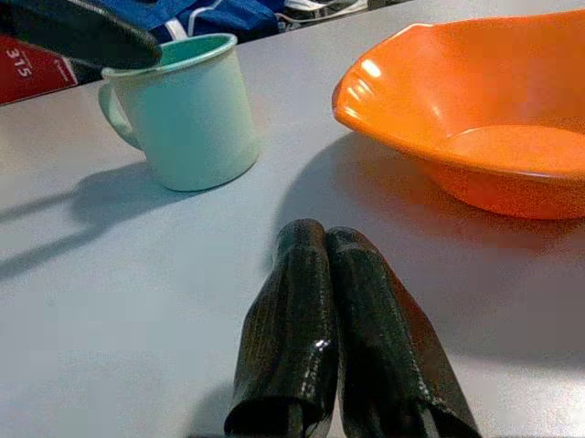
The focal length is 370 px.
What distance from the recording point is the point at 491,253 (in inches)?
5.90

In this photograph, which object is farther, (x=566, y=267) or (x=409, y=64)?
(x=409, y=64)

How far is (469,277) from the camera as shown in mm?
142

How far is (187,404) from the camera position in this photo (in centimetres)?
12.4

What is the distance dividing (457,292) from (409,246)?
30mm

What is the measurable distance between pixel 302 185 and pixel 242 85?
7.9 cm

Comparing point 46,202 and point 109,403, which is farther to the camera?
point 46,202

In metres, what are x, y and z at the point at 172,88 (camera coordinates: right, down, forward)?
(-0.064, -0.068, 0.197)

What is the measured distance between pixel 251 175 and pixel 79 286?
11.6 centimetres

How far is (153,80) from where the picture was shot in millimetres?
193

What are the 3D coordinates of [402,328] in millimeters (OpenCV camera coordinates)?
(18, 19, 61)

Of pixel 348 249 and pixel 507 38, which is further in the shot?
pixel 507 38

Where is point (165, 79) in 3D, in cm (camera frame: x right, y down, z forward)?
(-6.6, -7.2, 19.4)

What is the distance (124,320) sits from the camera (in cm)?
16.1

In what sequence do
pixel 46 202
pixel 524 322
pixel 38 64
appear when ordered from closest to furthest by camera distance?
pixel 524 322, pixel 46 202, pixel 38 64

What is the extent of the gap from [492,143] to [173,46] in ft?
0.70

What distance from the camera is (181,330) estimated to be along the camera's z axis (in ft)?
0.49

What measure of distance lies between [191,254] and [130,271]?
0.03 meters

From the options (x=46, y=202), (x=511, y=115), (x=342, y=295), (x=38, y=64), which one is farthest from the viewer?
(x=38, y=64)

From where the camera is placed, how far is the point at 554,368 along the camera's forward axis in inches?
4.37

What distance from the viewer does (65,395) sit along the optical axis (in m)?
0.14

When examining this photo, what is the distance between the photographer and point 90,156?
1.086 ft

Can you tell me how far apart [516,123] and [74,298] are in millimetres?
264
